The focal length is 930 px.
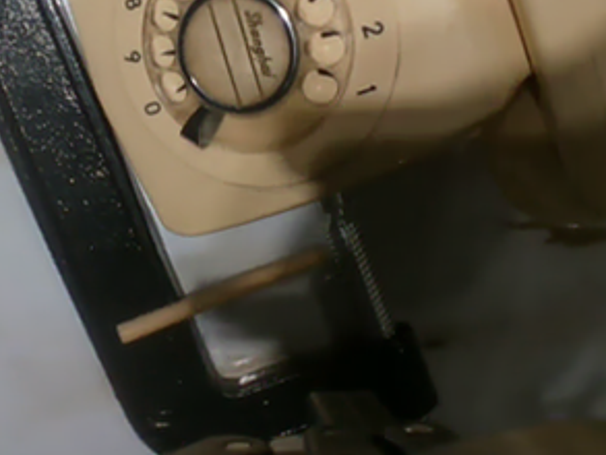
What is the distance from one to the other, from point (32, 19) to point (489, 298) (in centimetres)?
24.3

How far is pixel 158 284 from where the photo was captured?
1.361 feet

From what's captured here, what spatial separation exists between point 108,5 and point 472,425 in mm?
261

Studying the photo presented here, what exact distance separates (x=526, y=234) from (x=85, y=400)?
0.217m

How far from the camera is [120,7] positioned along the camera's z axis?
1.132ft

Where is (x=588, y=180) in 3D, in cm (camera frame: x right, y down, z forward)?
(9.8, -1.6, 34.1)

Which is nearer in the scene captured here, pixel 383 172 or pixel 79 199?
pixel 383 172

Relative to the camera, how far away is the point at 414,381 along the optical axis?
1.391 feet

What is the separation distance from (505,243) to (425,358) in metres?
0.065

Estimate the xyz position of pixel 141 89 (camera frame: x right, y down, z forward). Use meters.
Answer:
(-0.062, -0.053, 0.354)

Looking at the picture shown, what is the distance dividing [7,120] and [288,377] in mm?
171

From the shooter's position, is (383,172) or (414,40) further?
(383,172)

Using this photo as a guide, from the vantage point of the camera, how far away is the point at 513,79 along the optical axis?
13.03 inches

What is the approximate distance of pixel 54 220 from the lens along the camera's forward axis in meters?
0.402

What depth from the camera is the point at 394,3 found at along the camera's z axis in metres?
0.317

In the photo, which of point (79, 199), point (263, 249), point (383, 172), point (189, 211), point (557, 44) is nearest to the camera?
point (557, 44)

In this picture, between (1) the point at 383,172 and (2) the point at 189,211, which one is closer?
(1) the point at 383,172

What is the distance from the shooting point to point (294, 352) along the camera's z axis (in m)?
0.441

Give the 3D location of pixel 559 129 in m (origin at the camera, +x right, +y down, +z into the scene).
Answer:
(0.087, -0.034, 0.333)

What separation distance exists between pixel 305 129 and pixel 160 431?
168 millimetres

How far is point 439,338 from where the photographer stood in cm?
45.2

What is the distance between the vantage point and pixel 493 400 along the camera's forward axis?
0.462 metres

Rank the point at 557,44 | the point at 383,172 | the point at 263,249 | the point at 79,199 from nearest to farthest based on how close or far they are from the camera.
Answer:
the point at 557,44, the point at 383,172, the point at 79,199, the point at 263,249
